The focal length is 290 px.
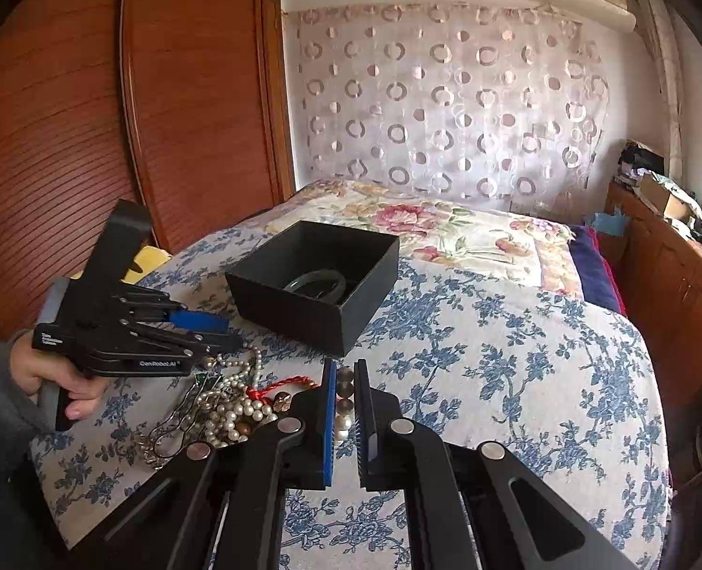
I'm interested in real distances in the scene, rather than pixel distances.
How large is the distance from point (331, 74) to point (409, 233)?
1.608 m

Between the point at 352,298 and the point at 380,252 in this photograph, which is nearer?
the point at 352,298

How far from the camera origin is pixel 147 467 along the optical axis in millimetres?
148

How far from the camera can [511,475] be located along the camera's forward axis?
5.4 centimetres

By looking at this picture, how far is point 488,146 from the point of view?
1678mm

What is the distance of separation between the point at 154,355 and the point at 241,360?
0.098 m

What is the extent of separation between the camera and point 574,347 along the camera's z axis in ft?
0.735

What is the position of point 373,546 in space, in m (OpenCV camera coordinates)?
(0.014, 0.149, 0.117)

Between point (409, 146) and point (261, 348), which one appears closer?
point (261, 348)

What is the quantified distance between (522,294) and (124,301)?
0.402 metres

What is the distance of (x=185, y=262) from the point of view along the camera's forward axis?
1.339 ft

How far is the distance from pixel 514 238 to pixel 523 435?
1.055m

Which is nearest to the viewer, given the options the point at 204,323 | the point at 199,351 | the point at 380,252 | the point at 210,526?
the point at 210,526

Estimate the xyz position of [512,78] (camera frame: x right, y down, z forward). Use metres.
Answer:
(1.057, -1.359, 1.324)

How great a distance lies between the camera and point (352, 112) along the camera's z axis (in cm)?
191.8

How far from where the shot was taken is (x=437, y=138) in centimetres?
180.2

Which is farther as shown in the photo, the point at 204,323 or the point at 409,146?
the point at 409,146

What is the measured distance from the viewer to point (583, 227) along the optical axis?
1.065 metres

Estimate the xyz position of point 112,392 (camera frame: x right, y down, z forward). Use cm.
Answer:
(-23.6, 10.4, 20.1)

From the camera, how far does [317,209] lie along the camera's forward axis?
1242mm

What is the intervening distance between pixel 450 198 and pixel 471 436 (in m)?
2.082

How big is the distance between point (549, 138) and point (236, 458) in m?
2.181

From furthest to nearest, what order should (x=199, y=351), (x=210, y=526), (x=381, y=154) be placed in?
(x=381, y=154) > (x=199, y=351) > (x=210, y=526)
